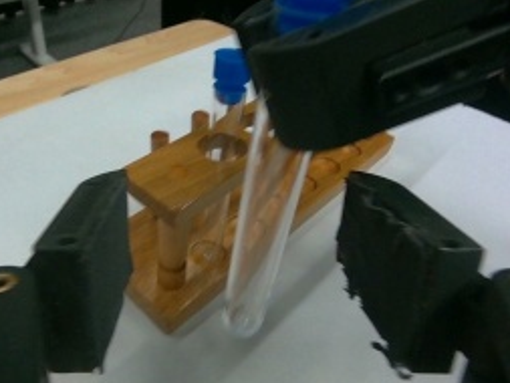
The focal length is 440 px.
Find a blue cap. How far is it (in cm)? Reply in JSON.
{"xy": [228, 61], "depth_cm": 17.4}
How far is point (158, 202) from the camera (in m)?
0.169
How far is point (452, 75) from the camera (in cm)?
7.6
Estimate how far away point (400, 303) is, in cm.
7.7
